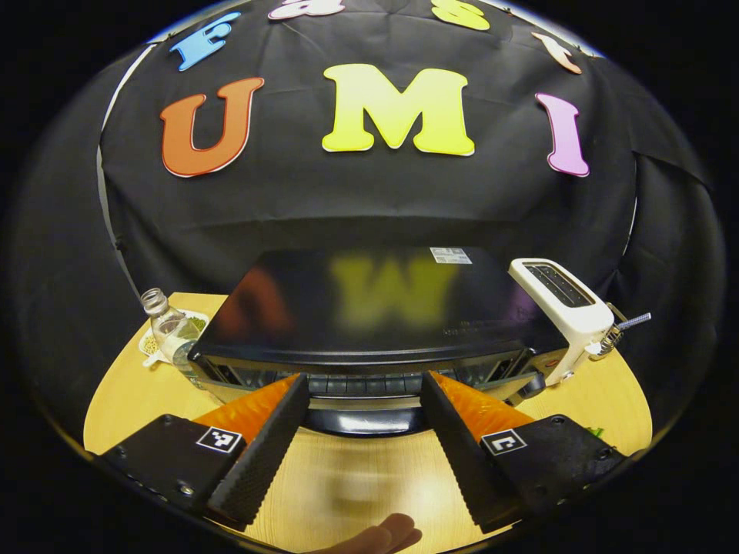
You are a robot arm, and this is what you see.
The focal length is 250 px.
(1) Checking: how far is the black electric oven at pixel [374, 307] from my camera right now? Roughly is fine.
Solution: From where the picture was taken, the black electric oven at pixel [374, 307] is about 20 cm away.
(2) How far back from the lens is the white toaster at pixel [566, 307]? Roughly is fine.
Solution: The camera is separated from the white toaster at pixel [566, 307] by 24 cm.
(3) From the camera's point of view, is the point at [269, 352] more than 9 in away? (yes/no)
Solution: No.
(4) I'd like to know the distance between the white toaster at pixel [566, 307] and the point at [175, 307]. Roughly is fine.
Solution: The Euclidean distance from the white toaster at pixel [566, 307] to the point at [175, 307] measures 77 cm.
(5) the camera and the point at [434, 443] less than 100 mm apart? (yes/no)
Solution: No.
